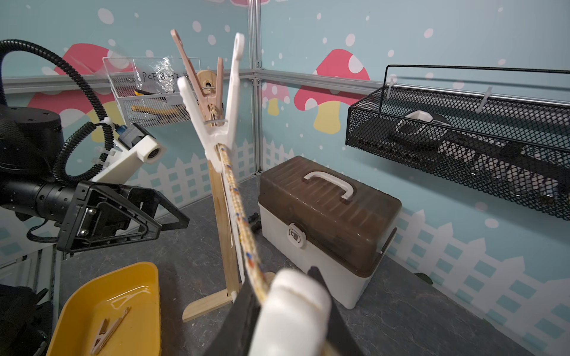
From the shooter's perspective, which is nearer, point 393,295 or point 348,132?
point 348,132

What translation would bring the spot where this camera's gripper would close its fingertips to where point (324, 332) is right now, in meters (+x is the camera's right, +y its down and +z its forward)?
(0.013, -0.007, -0.036)

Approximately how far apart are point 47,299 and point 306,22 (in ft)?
3.143

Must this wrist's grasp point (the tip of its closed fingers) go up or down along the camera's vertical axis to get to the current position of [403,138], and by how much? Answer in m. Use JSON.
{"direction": "up", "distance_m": 0.107}

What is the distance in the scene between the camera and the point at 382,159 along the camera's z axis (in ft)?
1.853

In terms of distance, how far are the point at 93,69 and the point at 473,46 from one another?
0.861m

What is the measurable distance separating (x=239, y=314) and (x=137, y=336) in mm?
516

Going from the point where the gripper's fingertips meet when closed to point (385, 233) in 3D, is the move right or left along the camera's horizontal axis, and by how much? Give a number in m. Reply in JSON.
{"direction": "right", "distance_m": 0.203}

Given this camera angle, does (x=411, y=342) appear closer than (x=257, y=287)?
No

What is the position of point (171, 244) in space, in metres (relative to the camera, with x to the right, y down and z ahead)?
(-0.333, 0.203, 0.607)

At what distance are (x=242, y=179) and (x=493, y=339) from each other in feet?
2.998

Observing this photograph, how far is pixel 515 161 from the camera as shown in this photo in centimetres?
28.9

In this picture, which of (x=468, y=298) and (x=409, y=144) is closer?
(x=409, y=144)

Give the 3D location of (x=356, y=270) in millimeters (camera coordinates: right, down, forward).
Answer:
(149, 178, 388)

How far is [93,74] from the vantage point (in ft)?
1.657

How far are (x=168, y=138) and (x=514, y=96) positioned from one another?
2.848 feet

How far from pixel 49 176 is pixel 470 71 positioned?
70.0 cm

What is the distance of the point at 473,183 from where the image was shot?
0.981 ft

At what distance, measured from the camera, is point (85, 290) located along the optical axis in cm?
42.6

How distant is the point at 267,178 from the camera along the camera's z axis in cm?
52.0

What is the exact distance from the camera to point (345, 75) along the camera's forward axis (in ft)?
1.889

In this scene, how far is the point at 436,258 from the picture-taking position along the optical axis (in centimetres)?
53.2

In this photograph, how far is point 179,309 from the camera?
45.5 cm

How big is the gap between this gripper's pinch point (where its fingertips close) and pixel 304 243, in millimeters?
378

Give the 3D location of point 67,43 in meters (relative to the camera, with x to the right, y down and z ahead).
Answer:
(-0.504, -0.284, 0.471)

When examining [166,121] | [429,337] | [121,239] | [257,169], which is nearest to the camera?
[121,239]

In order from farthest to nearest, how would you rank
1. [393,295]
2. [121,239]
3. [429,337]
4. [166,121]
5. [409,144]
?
[166,121] → [393,295] → [429,337] → [409,144] → [121,239]
